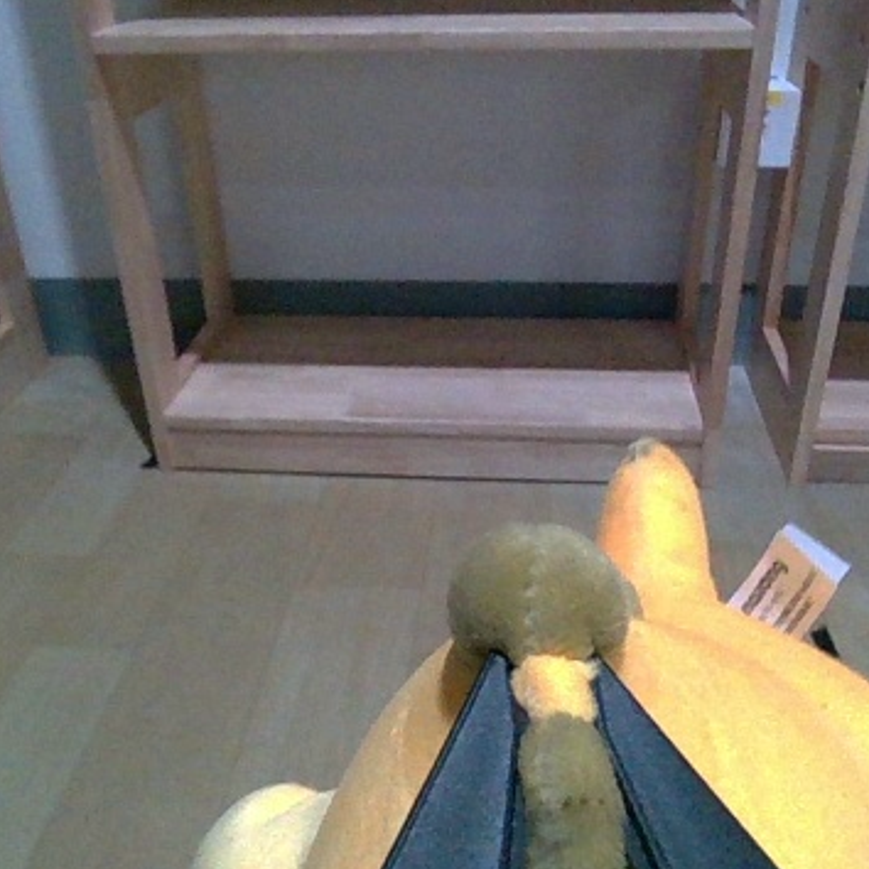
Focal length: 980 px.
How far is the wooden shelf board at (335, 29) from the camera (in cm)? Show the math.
Real span ≈ 65.3 cm
Edges: (96, 32), (749, 26)
Span in pixels = √((749 - 96)² + (32 - 26)²) = 653 px
Distance from the camera = focal length × real span / span in pixels = 980 × 65.3 / 653 = 98.0 cm
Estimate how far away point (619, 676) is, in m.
0.102
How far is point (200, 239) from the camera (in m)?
1.353
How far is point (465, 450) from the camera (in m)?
1.169
